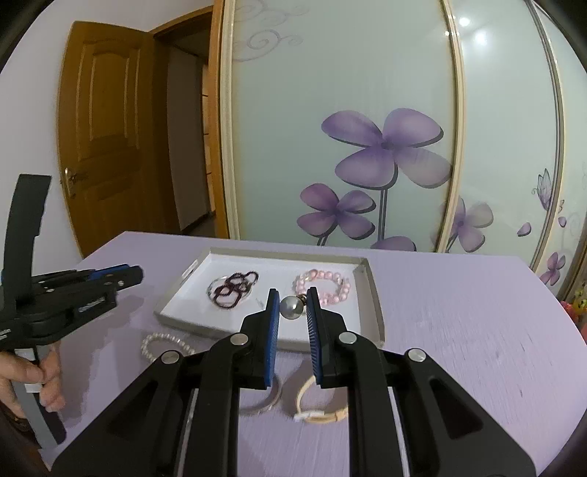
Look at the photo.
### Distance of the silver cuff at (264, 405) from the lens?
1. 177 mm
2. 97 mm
1

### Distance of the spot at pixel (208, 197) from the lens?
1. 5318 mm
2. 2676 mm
2

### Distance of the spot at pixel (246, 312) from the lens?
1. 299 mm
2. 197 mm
1

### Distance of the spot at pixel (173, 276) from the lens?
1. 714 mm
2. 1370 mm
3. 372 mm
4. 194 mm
3

